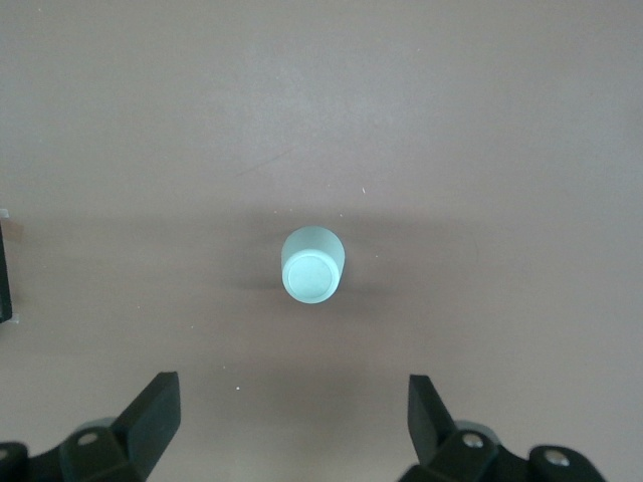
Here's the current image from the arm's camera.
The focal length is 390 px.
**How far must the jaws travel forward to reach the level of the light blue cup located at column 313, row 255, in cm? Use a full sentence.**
For the fingertips to be even with the light blue cup located at column 313, row 255, the arm must advance 21.8 cm.

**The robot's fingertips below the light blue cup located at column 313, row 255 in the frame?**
Yes.

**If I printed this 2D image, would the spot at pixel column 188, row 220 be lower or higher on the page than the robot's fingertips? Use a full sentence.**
In the 2D image, the spot at pixel column 188, row 220 appears higher than the robot's fingertips.

